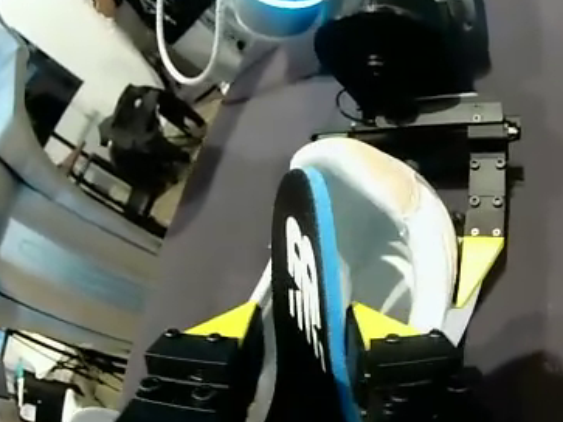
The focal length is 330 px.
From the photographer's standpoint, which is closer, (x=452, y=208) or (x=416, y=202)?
(x=416, y=202)

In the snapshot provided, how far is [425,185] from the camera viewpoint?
0.419 feet

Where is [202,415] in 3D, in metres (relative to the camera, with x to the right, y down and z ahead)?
(-0.020, 0.049, 0.066)

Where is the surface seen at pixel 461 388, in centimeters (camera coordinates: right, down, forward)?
(4.5, 4.7, 6.6)

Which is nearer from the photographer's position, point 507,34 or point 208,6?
point 507,34

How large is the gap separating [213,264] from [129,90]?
2282mm

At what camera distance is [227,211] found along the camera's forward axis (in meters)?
0.352

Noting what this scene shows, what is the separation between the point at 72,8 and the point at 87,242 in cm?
284.1

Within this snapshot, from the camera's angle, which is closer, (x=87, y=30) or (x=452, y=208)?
(x=452, y=208)

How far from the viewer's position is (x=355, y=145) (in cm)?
11.8

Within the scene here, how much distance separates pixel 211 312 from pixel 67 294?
453mm

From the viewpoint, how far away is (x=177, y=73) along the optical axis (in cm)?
47.1

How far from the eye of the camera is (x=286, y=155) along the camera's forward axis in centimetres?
32.9

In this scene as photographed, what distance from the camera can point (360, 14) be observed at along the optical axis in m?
0.123

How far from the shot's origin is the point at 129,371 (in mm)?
344

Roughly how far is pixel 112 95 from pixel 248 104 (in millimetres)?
2761

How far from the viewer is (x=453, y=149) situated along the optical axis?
0.543 feet

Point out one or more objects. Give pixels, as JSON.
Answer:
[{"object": "insole", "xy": [306, 253]}]
